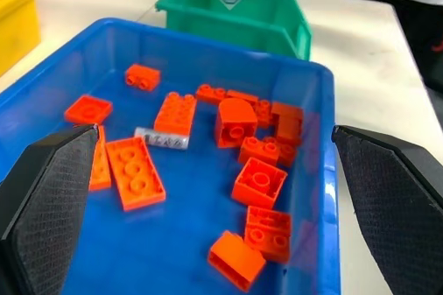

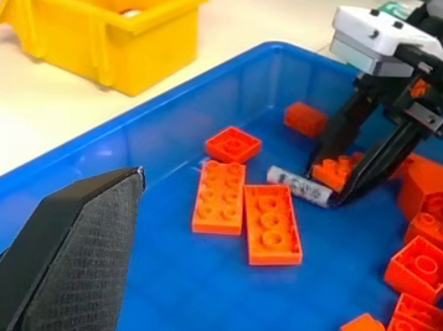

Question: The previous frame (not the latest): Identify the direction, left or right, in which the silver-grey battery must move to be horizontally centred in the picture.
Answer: Right

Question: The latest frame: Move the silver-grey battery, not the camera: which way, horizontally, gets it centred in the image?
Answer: Left

